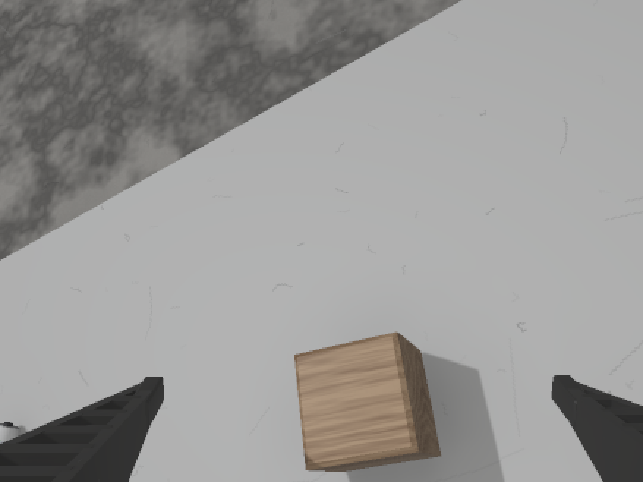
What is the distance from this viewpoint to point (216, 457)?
22.7 centimetres

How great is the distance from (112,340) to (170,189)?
0.071 m

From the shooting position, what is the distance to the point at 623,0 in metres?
0.228

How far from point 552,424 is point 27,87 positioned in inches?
12.79

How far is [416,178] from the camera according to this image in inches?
9.25

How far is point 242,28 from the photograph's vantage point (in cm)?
30.1

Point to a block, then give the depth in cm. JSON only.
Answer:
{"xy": [365, 405], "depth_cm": 17.8}

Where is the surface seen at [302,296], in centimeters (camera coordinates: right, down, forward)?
(-0.7, 2.1, 23.6)

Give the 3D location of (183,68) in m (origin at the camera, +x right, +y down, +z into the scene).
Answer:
(-0.070, -0.088, 0.307)

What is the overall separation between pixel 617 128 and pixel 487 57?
0.193ft

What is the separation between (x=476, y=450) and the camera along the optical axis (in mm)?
194

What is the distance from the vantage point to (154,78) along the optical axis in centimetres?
31.3

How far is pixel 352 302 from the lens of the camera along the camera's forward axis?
0.227 meters

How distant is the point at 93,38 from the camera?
34.3 cm
